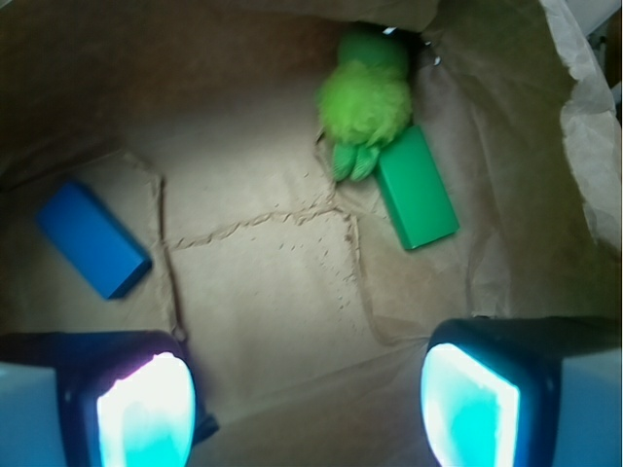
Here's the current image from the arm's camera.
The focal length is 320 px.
Question: Tell me the distance between the camera and the green animal near [365, 97]. Measure in cm.
Answer: 14.3

Question: Tell me how far into the scene the green block near [418, 190] sits, measured from the camera. Measure in cm.
Answer: 16.8

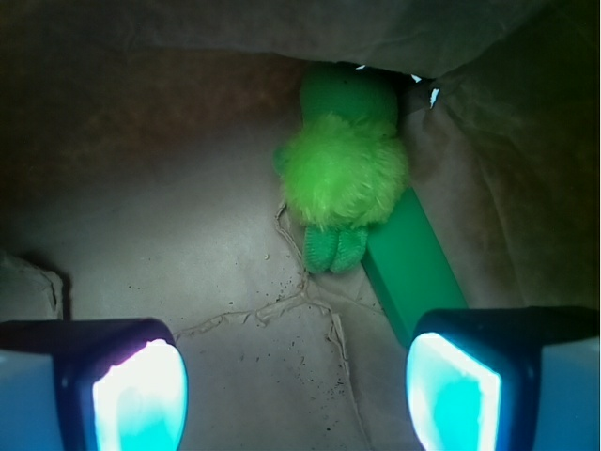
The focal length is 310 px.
Question: Tell me the distance between the camera and the green animal near [346, 167]. Measure in cm.
Answer: 9.4

Question: Tell me how far into the scene the surface at [337, 385] sits, measured from the camera. Measure in cm.
Answer: 12.8

